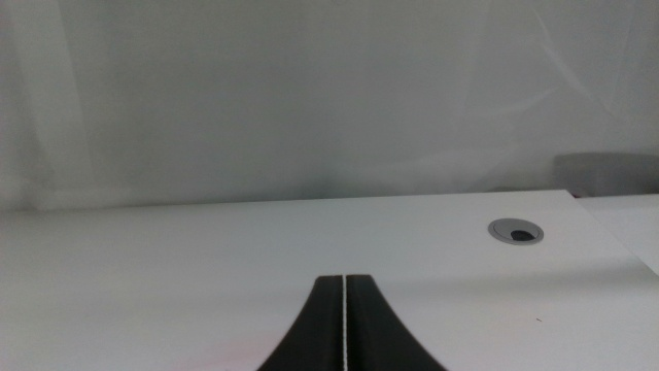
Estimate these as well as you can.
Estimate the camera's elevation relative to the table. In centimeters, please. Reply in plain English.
The camera is at 26.2 centimetres.

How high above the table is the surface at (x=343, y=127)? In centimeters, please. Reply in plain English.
It's 8.9 centimetres up.

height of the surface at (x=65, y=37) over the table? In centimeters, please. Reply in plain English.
It's 21.2 centimetres up.

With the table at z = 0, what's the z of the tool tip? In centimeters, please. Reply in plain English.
The tips are 18.4 centimetres up.

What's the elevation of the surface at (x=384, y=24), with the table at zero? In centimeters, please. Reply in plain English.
It's 20.9 centimetres up.

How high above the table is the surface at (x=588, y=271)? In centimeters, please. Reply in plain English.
It's 0.0 centimetres up.

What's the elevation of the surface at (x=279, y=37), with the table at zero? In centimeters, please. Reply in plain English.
It's 20.1 centimetres up.

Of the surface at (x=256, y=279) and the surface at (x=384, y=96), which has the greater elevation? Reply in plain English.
It's the surface at (x=384, y=96).

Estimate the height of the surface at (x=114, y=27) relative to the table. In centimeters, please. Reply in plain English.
It's 22.0 centimetres up.

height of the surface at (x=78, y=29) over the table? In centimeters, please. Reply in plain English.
It's 21.9 centimetres up.

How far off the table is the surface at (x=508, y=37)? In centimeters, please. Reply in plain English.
Its height is 18.7 centimetres.

